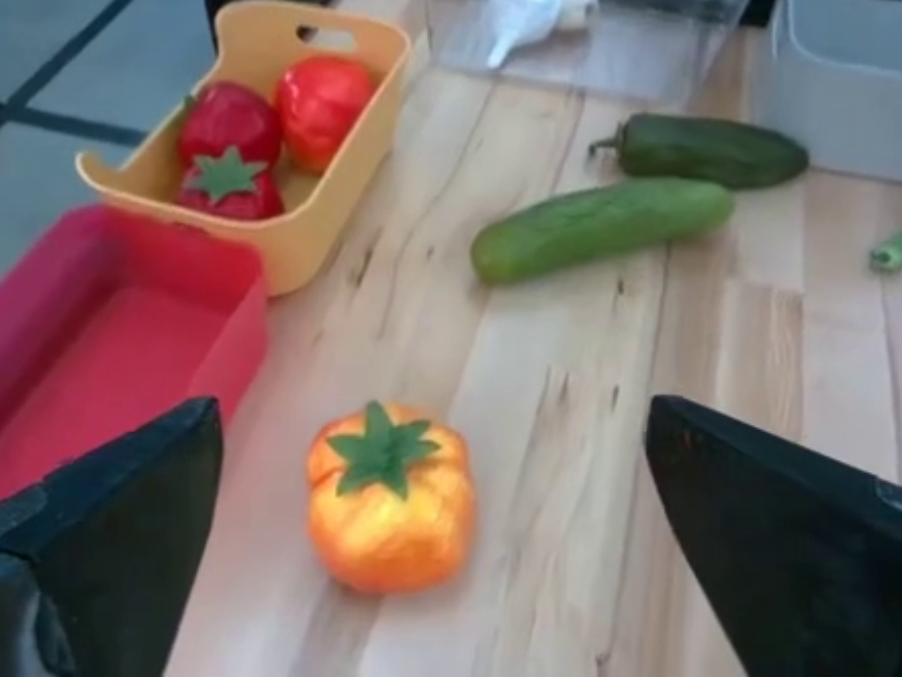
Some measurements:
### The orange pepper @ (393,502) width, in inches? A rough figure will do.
Roughly 3 in.

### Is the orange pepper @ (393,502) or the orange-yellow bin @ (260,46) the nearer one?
Closer: the orange pepper

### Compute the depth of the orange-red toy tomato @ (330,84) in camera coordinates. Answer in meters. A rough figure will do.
About 0.43 m.

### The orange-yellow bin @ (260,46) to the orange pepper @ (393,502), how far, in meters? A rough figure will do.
Best guess: 0.36 m.

